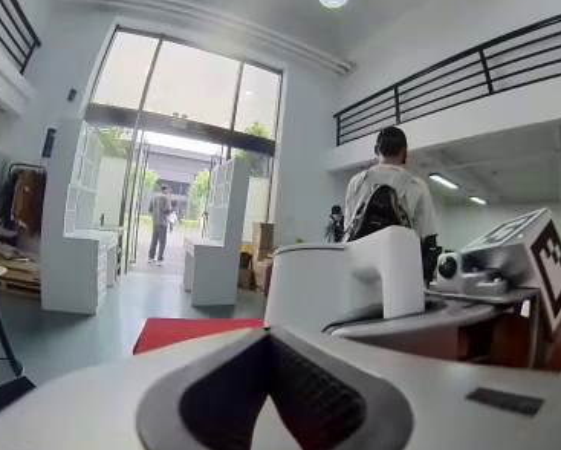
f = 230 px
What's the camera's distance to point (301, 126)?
around 393cm
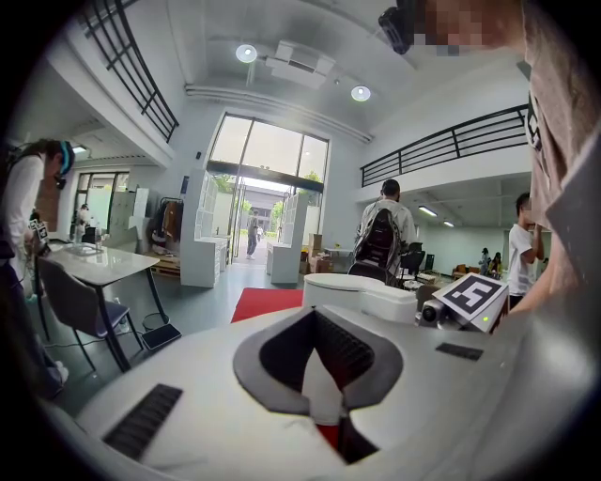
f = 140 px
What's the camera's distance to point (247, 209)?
around 338cm
